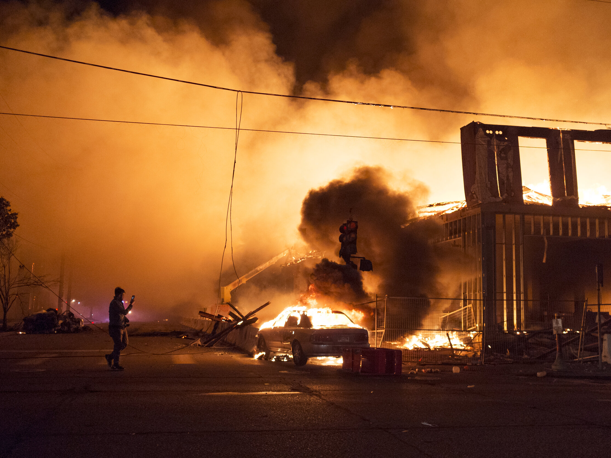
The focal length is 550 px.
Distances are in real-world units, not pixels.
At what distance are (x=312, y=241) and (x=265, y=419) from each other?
2536 centimetres

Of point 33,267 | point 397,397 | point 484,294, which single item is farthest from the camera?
point 33,267

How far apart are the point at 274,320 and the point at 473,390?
7664 mm

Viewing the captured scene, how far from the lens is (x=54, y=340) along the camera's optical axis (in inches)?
872

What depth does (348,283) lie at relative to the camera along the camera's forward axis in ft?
81.6

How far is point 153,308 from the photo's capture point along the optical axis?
176 ft

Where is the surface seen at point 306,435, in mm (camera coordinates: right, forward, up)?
(14, 5754, -2149)

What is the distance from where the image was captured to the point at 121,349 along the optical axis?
11.7 meters

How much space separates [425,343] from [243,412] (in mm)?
12302

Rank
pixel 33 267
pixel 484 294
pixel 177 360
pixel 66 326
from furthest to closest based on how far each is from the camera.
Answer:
pixel 33 267
pixel 66 326
pixel 484 294
pixel 177 360

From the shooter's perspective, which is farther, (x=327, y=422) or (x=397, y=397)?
(x=397, y=397)

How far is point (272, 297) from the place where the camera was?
4266cm

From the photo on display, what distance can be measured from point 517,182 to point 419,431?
18350 mm

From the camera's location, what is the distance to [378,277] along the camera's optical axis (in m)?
29.0

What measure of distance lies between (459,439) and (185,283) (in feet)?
157

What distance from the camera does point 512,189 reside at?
2217 cm

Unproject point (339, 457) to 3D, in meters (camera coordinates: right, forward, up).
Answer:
(0.30, 4.90, -2.03)

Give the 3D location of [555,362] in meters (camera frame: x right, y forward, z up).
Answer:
(6.46, 14.32, -3.44)

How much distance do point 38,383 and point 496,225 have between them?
17739mm

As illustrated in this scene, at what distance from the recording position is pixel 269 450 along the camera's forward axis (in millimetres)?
5075

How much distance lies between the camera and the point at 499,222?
872 inches

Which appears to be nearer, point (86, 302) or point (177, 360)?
point (177, 360)
